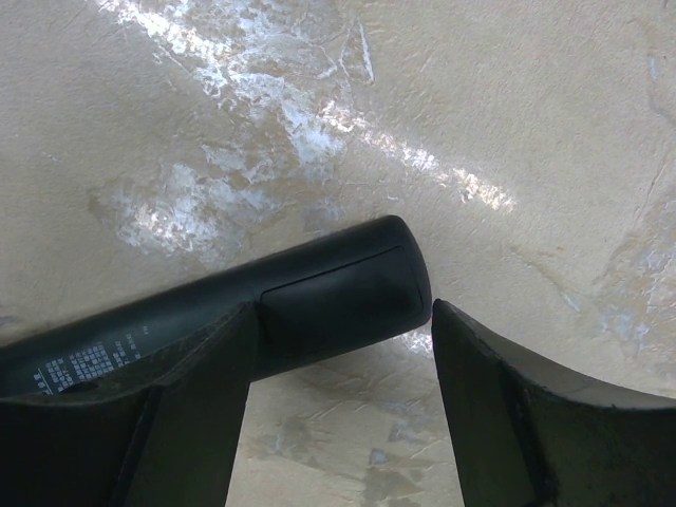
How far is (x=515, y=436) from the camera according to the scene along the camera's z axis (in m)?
0.076

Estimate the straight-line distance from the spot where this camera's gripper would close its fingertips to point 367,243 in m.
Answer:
0.026

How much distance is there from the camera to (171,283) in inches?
6.63

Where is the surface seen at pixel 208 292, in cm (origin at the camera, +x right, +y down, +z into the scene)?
(-5.1, 1.2, 15.4)

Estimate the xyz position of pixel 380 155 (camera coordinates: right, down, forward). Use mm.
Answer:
(13, -41, 163)

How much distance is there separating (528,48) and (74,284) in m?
0.202

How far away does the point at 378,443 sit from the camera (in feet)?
0.624

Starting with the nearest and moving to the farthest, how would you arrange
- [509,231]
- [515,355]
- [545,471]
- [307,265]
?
1. [545,471]
2. [515,355]
3. [307,265]
4. [509,231]

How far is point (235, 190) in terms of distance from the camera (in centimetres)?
16.2

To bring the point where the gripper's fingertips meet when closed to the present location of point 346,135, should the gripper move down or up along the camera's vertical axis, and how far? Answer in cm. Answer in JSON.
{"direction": "up", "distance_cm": 6.6}

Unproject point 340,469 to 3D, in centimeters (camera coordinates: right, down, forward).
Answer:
(-0.3, 9.7, 19.2)

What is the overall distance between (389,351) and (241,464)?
0.086m

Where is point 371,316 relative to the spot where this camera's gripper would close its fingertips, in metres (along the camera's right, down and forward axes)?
(0.011, 0.003, 0.008)

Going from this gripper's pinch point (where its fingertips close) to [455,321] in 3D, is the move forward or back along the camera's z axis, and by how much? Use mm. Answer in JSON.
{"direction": "back", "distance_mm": 30}

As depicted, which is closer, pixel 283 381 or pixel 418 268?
pixel 418 268

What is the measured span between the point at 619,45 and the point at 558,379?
14.9 cm

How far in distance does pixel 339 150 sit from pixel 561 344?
5.13 inches

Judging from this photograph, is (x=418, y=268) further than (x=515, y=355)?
Yes

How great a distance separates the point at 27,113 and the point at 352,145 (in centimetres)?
12.1

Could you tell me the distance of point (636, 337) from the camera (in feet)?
0.614

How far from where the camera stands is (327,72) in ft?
0.509

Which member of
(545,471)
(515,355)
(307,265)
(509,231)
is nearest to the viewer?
(545,471)

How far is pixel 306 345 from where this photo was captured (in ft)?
0.518

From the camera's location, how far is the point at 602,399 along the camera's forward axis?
0.204 feet

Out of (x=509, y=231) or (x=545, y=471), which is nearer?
(x=545, y=471)

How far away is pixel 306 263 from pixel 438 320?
5.1cm

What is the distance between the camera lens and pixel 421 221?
0.557 ft
